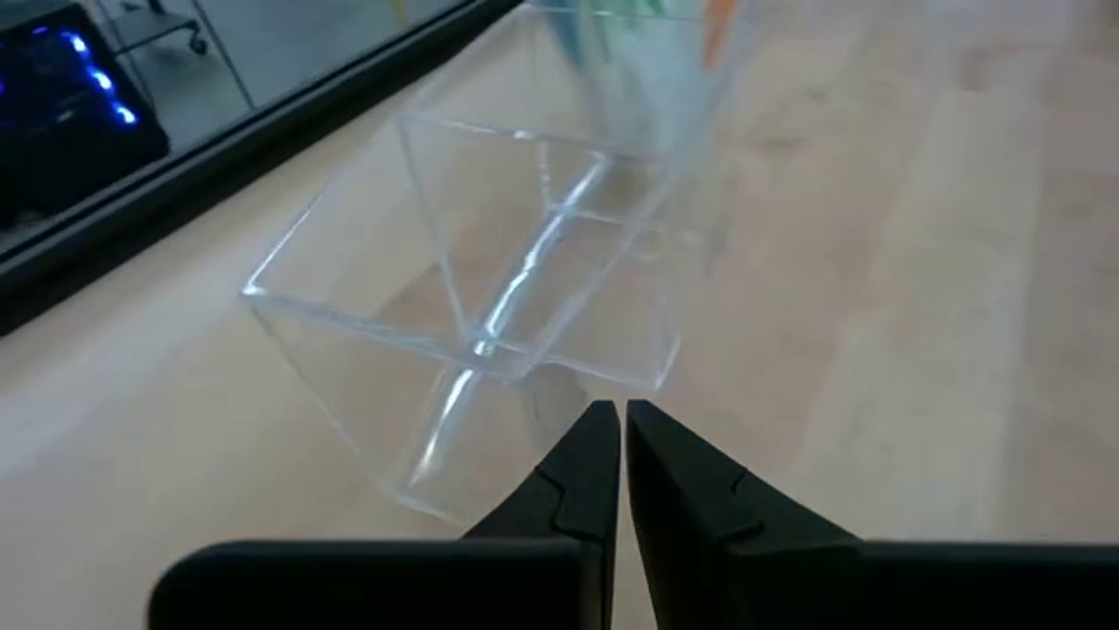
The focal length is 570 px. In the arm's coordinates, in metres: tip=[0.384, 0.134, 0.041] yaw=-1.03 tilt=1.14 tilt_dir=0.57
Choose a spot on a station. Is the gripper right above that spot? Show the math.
Station: at (479, 280)
Spot straight below the gripper: (613, 530)
Gap right in the picture ≈ -0.044 m
Gap up in the picture ≈ 0.095 m
Picture right, in the arm's axes = (cos(yaw), sin(yaw)) = (cos(-1.03), sin(-1.03)) = (0.515, -0.857)
Picture up, in the arm's axes = (-sin(yaw), cos(yaw)) = (0.857, 0.515)
Move = gap right * picture right + gap up * picture up = -0.044 * (0.515, -0.857) + 0.095 * (0.857, 0.515) = (0.059, 0.087) m
Goal = tip + move = (0.384, 0.134) + (0.059, 0.087) = (0.443, 0.221) m
Length of the move = sqrt(0.059^2 + 0.087^2) = 0.105 m
Lined up (within 0.02 m)? 0.105 >= 0.02, so no
